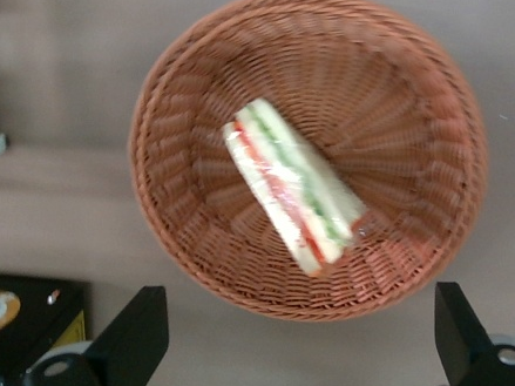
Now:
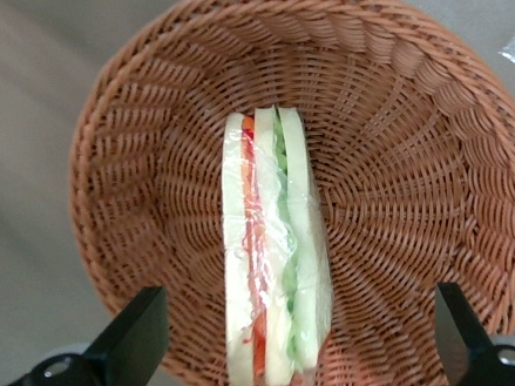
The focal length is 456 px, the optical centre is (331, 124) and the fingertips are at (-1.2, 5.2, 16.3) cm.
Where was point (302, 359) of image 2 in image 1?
[340, 235]
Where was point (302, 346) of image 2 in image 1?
[337, 229]
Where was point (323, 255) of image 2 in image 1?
[327, 174]
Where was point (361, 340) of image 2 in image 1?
[407, 228]
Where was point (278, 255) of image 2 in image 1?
[294, 188]
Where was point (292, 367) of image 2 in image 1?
[336, 243]
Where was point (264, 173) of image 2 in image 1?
[263, 146]
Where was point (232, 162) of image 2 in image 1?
[239, 151]
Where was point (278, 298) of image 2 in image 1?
[306, 210]
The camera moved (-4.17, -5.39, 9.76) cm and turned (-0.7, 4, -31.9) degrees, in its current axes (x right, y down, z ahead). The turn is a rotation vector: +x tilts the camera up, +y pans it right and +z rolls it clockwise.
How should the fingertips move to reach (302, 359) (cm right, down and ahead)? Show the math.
Same point in image 1: (340, 235)
Lens distortion: small
With the camera's turn undone = (340, 235) rotated by (0.7, -4, 31.9) degrees = (251, 209)
Parallax in y = 209 - 359 = -150 px
Pixels from centre = 209 - 124 = 85 px
Depth = (focal length · move down - pixels from centre · move ahead) / parallax = (456 · (-5.39) - 85 · 9.76) / (-150) = (-2457.84 - 829.6) / (-150) = -3287.44 / (-150) = 21.9 cm
Right of the camera = (x - centre x) · depth / focal length = (302 - 331) · 21.9 / 456 = -1.4 cm
Down from the camera = (y - centre y) · depth / focal length = (359 - 124) · 21.9 / 456 = 11.3 cm
From the fingertips = (right, down, depth) - fingertips = (-1.4, 11.3, 21.9) - (-1.2, 5.2, 16.3) = (-0.2, 6.1, 5.6) cm
Between the fingers? no
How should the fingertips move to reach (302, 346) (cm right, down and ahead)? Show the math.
Same point in image 1: (337, 229)
Lens distortion: small
With the camera's turn undone = (337, 229) rotated by (0.7, -4, 31.9) degrees = (252, 203)
Parallax in y = 203 - 346 = -143 px
Pixels from centre = 203 - 124 = 79 px
Depth = (focal length · move down - pixels from centre · move ahead) / parallax = (456 · (-5.39) - 79 · 9.76) / (-143) = (-2457.84 - 771.04) / (-143) = -3228.88 / (-143) = 22.6 cm
Right of the camera = (x - centre x) · depth / focal length = (302 - 331) · 22.6 / 456 = -1.4 cm
Down from the camera = (y - centre y) · depth / focal length = (346 - 124) · 22.6 / 456 = 11.0 cm
From the fingertips = (right, down, depth) - fingertips = (-1.4, 11.0, 22.6) - (-1.2, 5.2, 16.3) = (-0.2, 5.8, 6.3) cm
Between the fingers? no
